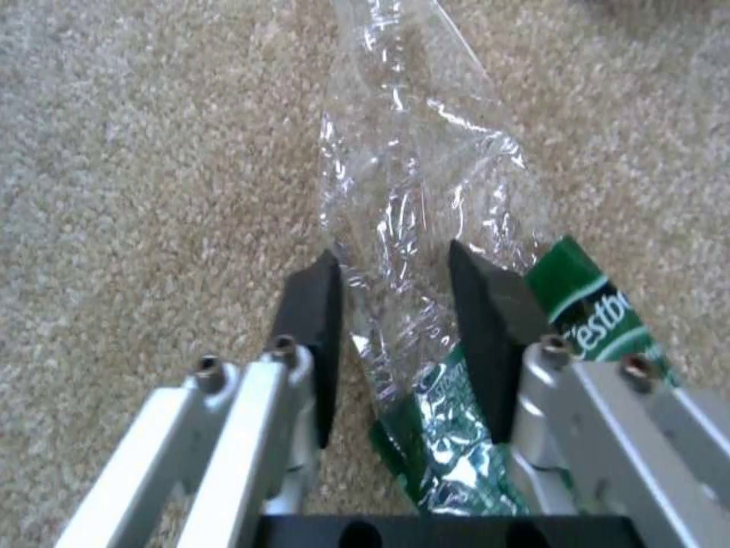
How far from the point at <512, 344> is the point at <467, 170> (inches)?
About 3.1 inches
camera to the point at <467, 170> longer than camera to the point at <514, 348>?
Yes
Which of the point at <318, 367> or the point at <454, 202> is the shorter distance from the camera?
The point at <318, 367>
Does the point at <464, 141> lie beyond 3 inches of the camera?
Yes
Need the closer of the point at <410, 217> and the point at <512, 344> to the camera.
The point at <512, 344>
Between the point at <410, 217> and the point at <318, 367>, what's the distance (inches)?
About 2.7 inches
